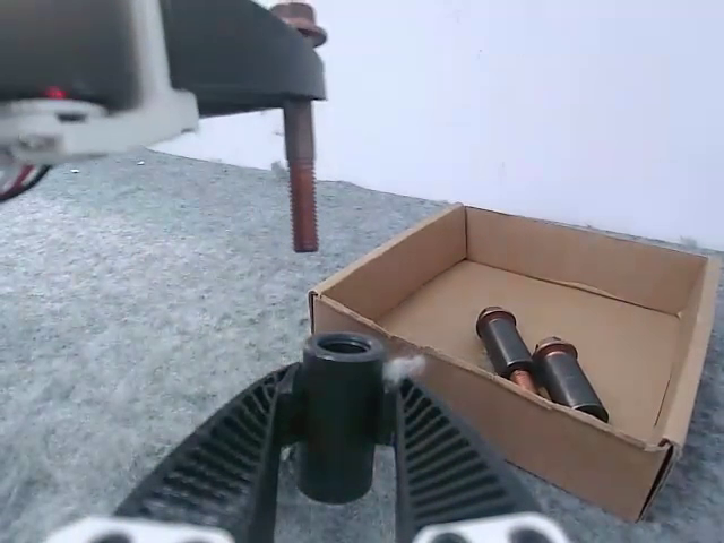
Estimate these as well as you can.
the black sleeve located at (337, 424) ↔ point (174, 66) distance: 76 mm
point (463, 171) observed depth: 439 mm
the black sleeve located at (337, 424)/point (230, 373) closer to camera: the black sleeve located at (337, 424)
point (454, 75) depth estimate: 409 mm
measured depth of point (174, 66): 90 mm
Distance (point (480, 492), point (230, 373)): 186 mm
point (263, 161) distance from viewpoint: 539 mm
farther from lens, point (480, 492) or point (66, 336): point (66, 336)
